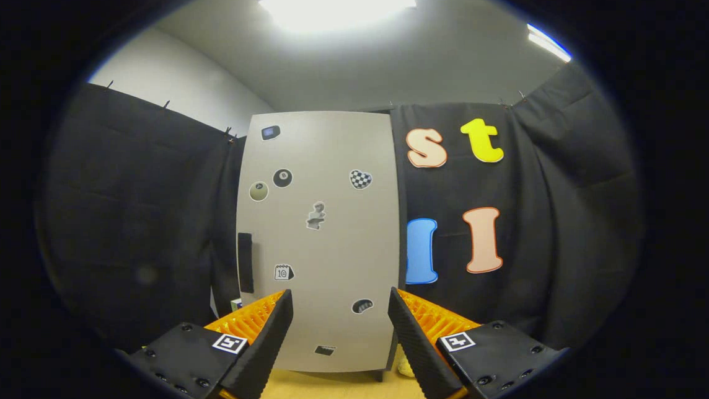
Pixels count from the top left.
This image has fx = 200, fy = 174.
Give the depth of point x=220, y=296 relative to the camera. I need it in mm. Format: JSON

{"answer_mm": 797}

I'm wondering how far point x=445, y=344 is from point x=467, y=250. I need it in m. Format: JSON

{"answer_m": 0.697}

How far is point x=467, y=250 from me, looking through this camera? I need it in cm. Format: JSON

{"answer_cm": 63.1}

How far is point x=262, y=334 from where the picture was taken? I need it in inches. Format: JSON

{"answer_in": 2.8}

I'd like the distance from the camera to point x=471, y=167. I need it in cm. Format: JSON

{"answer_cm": 68.0}

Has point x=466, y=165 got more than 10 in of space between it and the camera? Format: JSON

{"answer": true}

